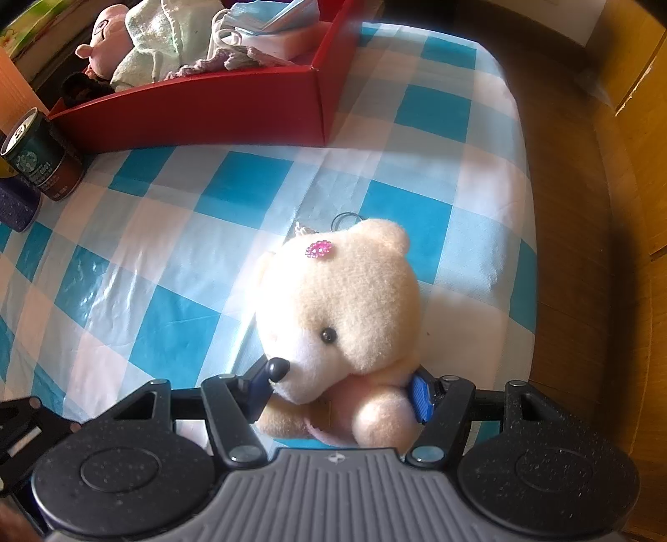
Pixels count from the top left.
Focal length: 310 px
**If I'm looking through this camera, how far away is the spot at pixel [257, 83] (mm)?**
Roughly 148 mm.

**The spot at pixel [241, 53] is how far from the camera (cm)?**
Roughly 13.4 cm.

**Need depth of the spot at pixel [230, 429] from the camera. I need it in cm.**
Around 6.6 cm.

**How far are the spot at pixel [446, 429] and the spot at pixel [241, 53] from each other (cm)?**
About 19.9 cm.

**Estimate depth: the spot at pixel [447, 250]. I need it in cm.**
The camera is 17.7 cm from the spot at pixel [447, 250].

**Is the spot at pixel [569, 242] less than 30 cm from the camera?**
No.

